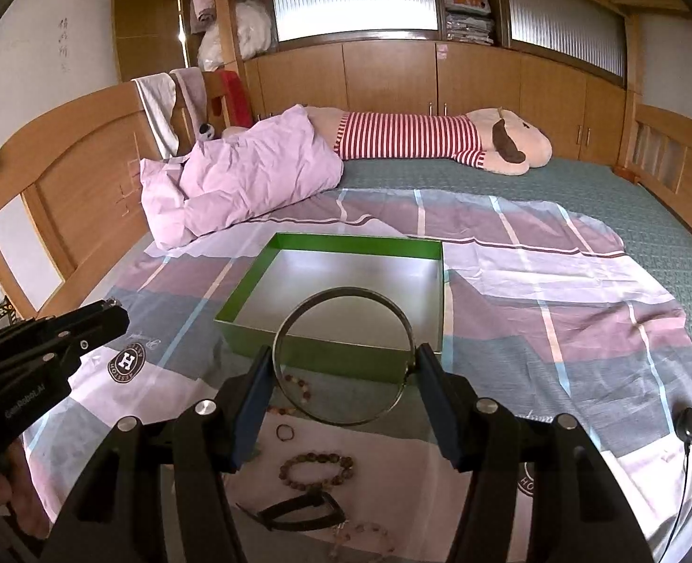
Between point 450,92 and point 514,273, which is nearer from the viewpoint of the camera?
point 514,273

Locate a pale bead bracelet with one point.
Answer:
(362, 548)

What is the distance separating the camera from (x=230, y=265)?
0.543 m

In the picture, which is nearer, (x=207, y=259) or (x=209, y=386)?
(x=209, y=386)

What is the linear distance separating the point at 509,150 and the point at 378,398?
88.6cm

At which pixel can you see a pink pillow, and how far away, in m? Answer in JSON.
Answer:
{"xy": [244, 182], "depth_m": 0.638}

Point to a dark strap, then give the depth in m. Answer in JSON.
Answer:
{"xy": [300, 515], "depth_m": 0.213}

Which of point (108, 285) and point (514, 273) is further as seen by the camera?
point (108, 285)

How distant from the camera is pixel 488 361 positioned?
326 millimetres

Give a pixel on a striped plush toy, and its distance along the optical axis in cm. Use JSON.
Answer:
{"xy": [428, 139], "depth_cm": 89.6}

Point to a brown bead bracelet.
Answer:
[317,472]

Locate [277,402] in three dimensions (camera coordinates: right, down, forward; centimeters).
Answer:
(-8.1, 14.4, 31.9)

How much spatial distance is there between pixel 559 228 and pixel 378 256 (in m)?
0.461

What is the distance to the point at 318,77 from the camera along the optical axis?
99.7cm

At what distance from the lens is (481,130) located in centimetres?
82.9

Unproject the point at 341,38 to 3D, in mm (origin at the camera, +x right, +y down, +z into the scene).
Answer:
(-24, -1040, 922)

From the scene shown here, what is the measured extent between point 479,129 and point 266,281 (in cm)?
88.0

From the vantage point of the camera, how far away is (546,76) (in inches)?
30.96

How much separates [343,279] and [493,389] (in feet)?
0.941

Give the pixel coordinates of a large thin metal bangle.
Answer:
(345, 354)

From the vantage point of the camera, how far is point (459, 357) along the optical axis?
1.113 feet

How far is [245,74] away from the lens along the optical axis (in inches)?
38.92

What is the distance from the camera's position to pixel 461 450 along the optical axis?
0.203ft
